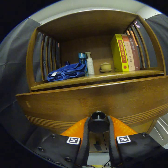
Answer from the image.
[request] is the countertop at (97, 78) closer than 29 cm to the camera
(Y/N)
[reply] Y.
[request] how far away is the folded blue towel at (66, 72) from the point at (70, 60)
In cm, please. No need to be exact.
[reply] 31
[request] Tell me how far into the scene the folded blue towel at (66, 72) sits, measured from the camera. In cm, please. No need to be exact.
[reply] 35
[request] I'd like the distance from the camera to the point at (84, 53). In cm, please. No need to be exact.
[reply] 51
